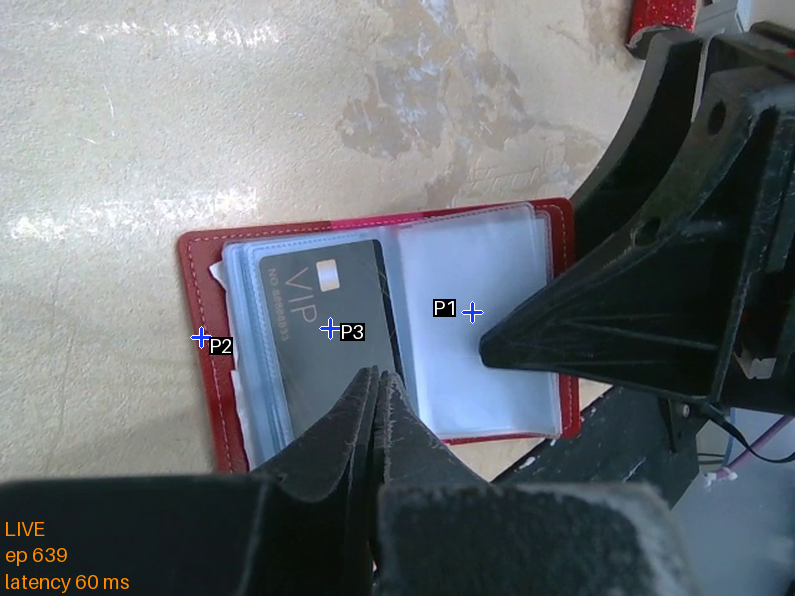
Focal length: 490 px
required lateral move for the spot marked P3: left
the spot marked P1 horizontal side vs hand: right
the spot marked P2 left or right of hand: left
